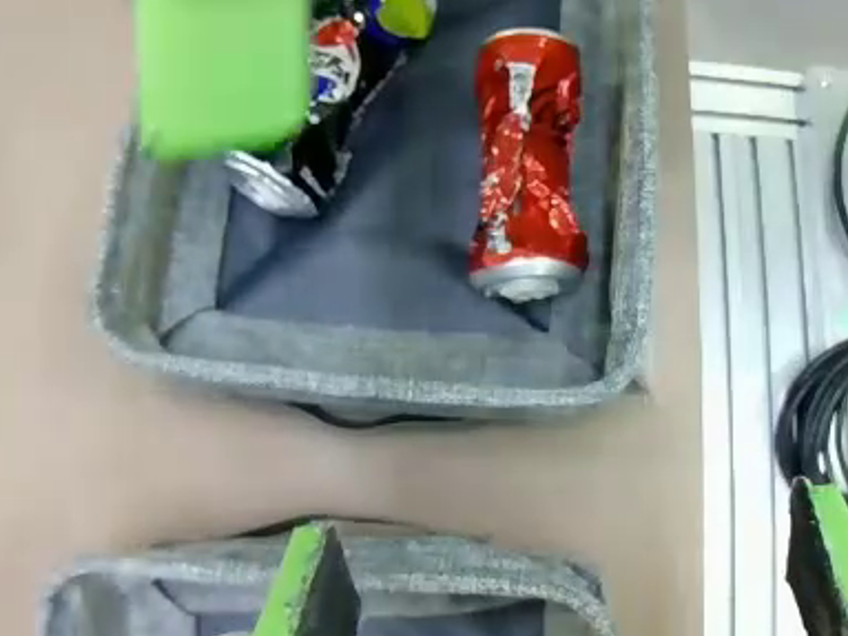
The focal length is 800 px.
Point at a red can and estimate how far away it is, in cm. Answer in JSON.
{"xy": [528, 244], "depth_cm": 33.5}
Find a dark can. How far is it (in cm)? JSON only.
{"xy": [377, 12], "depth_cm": 34.8}
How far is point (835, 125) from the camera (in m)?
0.555
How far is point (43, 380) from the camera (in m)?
0.357
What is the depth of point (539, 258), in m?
0.335
